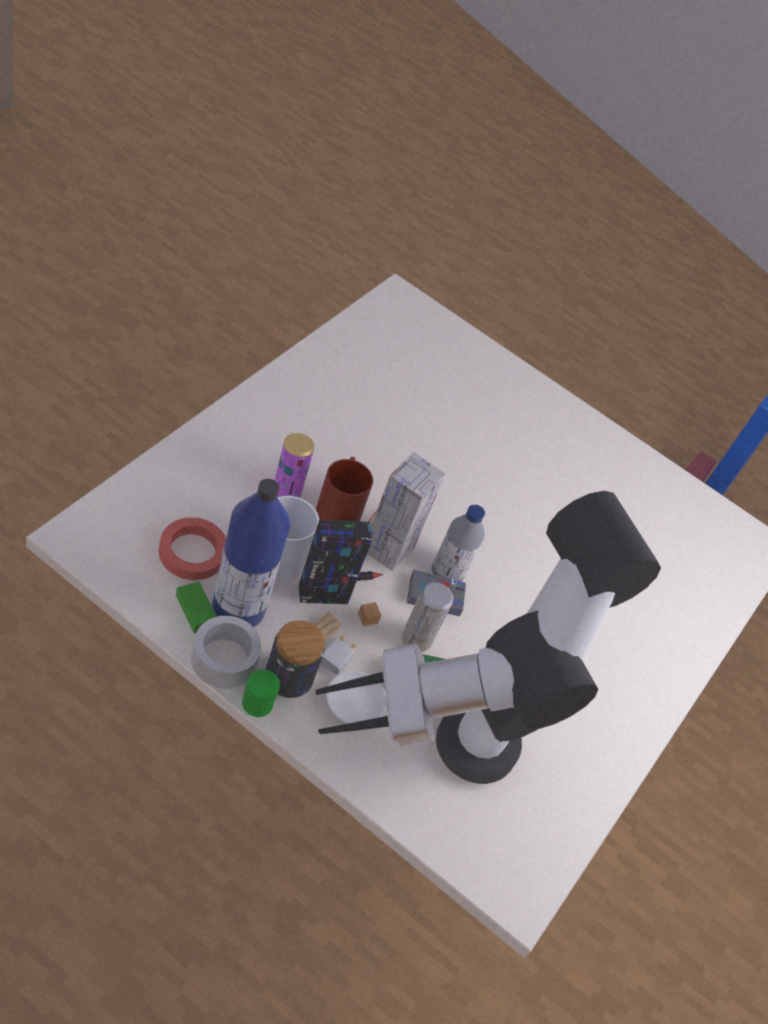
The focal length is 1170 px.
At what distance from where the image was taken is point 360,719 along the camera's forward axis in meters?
1.824

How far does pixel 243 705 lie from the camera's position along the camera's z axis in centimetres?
179.0

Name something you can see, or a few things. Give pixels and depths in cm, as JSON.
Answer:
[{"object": "can", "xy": [294, 464], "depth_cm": 198.1}]

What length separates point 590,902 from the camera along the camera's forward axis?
101.38 inches

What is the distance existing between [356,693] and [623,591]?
1.847 ft

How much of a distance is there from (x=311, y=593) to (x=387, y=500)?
197mm

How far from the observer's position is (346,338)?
2.366 meters

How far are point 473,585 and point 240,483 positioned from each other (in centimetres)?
44.7

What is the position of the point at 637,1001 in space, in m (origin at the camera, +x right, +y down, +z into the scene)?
(0.532, 1.027, 2.461)

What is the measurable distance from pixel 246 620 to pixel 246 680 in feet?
0.324

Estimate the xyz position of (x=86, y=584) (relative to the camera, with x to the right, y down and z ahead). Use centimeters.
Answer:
(-47.3, 11.5, 186.5)

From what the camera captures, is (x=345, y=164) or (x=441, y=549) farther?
(x=345, y=164)

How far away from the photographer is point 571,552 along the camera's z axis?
1432 mm

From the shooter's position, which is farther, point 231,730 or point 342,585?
point 231,730

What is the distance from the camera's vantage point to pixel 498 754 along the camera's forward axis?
1803 millimetres

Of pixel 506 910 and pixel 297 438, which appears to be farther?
pixel 297 438

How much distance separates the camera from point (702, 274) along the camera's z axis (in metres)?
4.167

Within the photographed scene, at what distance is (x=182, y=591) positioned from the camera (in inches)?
73.72
